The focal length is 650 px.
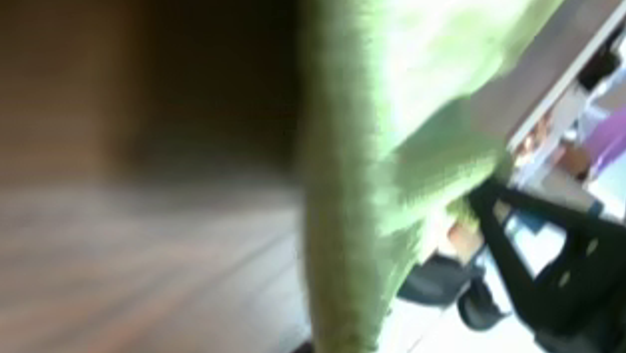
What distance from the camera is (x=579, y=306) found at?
293 mm

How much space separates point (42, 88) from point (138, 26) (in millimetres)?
16

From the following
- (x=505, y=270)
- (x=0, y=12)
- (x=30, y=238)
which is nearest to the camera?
(x=0, y=12)

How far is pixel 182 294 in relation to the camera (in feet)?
0.68

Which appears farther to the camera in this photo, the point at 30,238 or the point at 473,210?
the point at 473,210

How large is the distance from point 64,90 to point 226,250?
125 mm

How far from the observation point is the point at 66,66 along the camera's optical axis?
8.9 cm

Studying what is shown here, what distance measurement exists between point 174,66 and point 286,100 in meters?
0.05

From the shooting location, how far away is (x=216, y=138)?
14.5 centimetres

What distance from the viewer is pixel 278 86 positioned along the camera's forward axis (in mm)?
151

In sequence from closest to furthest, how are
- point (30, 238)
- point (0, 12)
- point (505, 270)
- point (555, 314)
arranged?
point (0, 12)
point (30, 238)
point (555, 314)
point (505, 270)

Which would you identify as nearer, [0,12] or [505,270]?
[0,12]

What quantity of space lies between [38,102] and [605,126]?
1.74 meters

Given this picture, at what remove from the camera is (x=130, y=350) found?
0.20m

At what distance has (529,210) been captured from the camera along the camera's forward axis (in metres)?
0.32

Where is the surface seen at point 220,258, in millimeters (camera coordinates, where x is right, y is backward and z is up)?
(-30, -214, -27)

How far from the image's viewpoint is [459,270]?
1610 mm

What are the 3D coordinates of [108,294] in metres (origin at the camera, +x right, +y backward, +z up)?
(-0.049, -0.158, -0.028)

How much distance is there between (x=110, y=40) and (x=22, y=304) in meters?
0.06

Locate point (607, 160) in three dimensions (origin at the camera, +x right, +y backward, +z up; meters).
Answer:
(0.811, -1.742, 0.044)

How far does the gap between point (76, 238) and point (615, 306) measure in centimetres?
24.7

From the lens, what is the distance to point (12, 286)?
0.12 m
